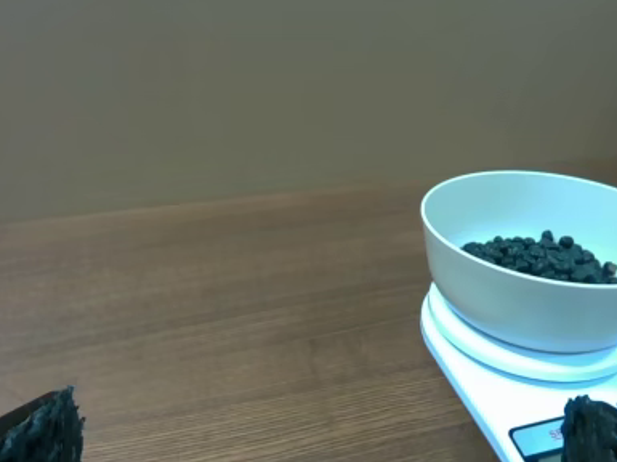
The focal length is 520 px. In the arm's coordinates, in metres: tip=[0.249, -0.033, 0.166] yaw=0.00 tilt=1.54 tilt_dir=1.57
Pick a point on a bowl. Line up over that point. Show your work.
Bowl: pixel (545, 315)
Where the gripper would land: below the picture
Gap right in the picture ≈ 0.114 m
Gap up in the picture ≈ 0.163 m
Picture right, in the arm's axes = (cos(yaw), sin(yaw)) = (cos(0.00), sin(0.00)) = (1.000, 0.000)
Picture up, in the arm's axes = (-sin(yaw), cos(yaw)) = (0.000, 1.000)
Move = gap right × picture right + gap up × picture up = 0.114 × (1.000, 0.000) + 0.163 × (0.000, 1.000) = (0.114, 0.163) m
New position = tip + move = (0.249, -0.033) + (0.114, 0.163) = (0.363, 0.130) m
Length of the move = √(0.114² + 0.163²) = 0.199 m
Lined up before the move (within 0.02 m)? 0.199 ≥ 0.02, so no
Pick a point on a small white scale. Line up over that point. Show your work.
Small white scale: pixel (516, 382)
Where the gripper would land: below the picture
Gap right in the picture ≈ 0.108 m
Gap up in the picture ≈ 0.169 m
Picture right, in the arm's axes = (cos(yaw), sin(yaw)) = (cos(0.00), sin(0.00)) = (1.000, 0.000)
Picture up, in the arm's axes = (-sin(yaw), cos(yaw)) = (0.000, 1.000)
Move = gap right × picture right + gap up × picture up = 0.108 × (1.000, 0.000) + 0.169 × (0.000, 1.000) = (0.108, 0.169) m
New position = tip + move = (0.249, -0.033) + (0.108, 0.169) = (0.357, 0.136) m
Length of the move = √(0.108² + 0.169²) = 0.201 m
Lined up before the move (within 0.02 m)? 0.201 ≥ 0.02, so no
